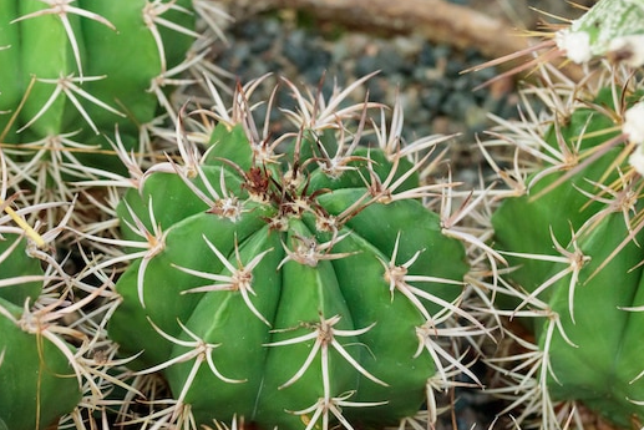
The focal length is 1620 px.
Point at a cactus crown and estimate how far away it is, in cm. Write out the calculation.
Pixel: (293, 267)
Edge pixels: (131, 190), (465, 367)
Apparent span = sqrt((465 - 131)^2 + (367 - 190)^2) = 378 px
Physical span: about 13.5 cm
Depth = focal length * physical span / apparent span = 1620 * 13.5 / 378 = 57.9 cm
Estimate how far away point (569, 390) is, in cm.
63.8
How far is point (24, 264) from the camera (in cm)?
57.3
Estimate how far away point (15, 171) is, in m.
0.676
